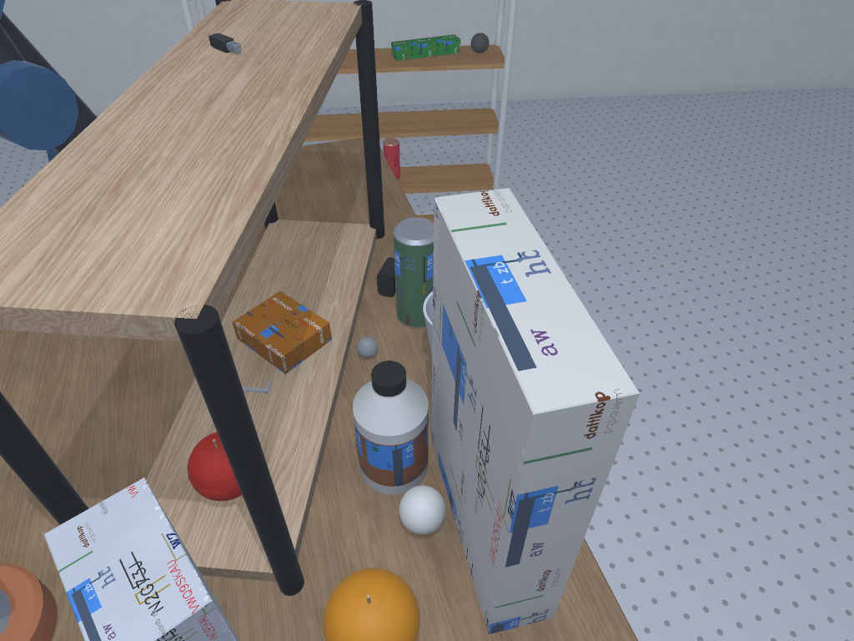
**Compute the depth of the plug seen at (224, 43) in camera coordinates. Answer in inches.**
22.1 inches

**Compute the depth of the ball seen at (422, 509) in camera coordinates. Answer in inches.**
20.9 inches

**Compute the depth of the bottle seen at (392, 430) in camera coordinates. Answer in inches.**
20.5 inches

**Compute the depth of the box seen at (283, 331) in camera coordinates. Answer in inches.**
26.9 inches

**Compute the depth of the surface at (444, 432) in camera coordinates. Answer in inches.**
21.4 inches

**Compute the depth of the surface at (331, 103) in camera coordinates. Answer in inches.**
114.4 inches

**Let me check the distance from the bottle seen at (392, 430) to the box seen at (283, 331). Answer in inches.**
8.9 inches

